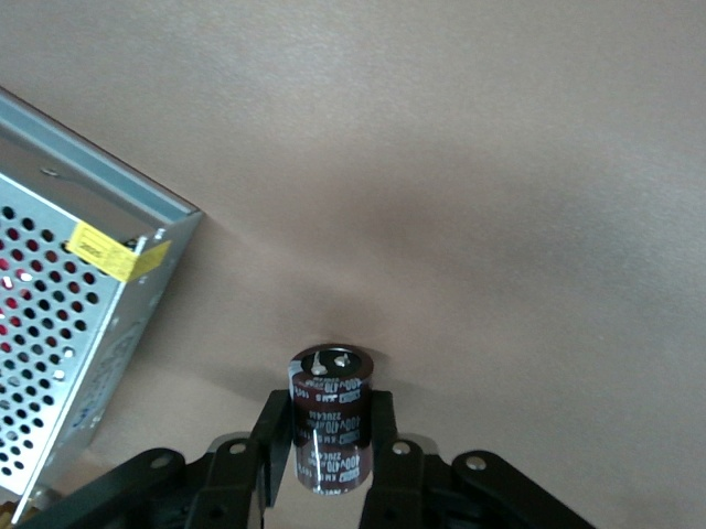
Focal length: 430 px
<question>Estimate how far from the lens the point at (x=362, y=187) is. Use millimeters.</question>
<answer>145 mm</answer>
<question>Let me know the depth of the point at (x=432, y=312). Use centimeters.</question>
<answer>15.7 cm</answer>
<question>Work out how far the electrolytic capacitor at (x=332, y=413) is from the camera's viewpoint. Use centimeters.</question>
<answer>14.1 cm</answer>
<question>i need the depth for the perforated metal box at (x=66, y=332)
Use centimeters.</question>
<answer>13.1 cm</answer>
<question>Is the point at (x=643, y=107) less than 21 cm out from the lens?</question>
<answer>yes</answer>
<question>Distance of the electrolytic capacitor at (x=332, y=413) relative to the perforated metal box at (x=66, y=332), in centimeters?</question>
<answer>8.7 cm</answer>
